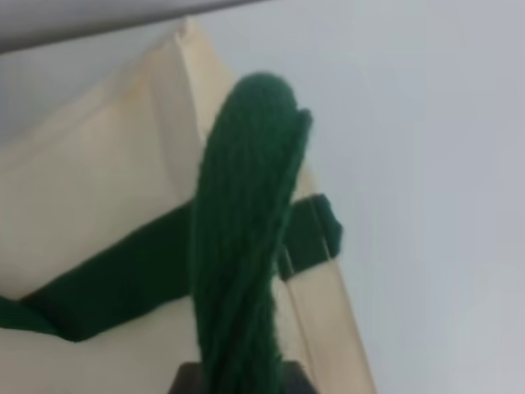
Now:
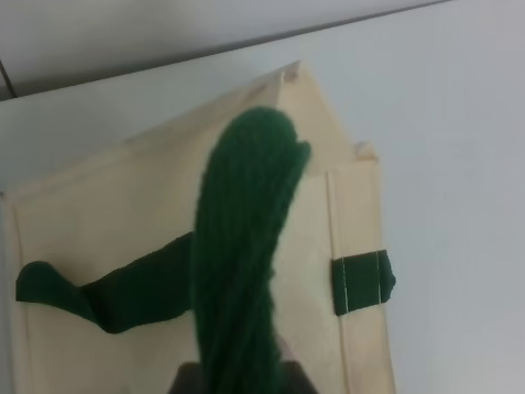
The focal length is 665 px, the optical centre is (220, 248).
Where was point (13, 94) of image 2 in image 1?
out of view
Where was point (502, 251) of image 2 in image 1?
[515, 235]
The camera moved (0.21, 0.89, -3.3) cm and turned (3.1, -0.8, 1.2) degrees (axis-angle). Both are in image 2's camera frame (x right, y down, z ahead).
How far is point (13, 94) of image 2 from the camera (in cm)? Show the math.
Same point in image 1: out of view, so can't triangulate
Depth ≈ 49.3 cm
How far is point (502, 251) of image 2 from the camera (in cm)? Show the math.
Same point in image 1: (515, 235)
Lens distortion: small
With the camera's turn undone = (515, 235) rotated by (-3.1, 0.8, -1.2) degrees = (526, 265)
Disparity in x = 526 - 502 = 24 px
Pixels from centre = 526 - 220 = 306 px
Depth = (focal length · move right - pixels from centre · move ahead) / disparity = (665 · 0.21 - 306 · (-3.3)) / 24 = (139.65 - (-1009.8)) / 24 = 1149.45 / 24 = 47.9 cm
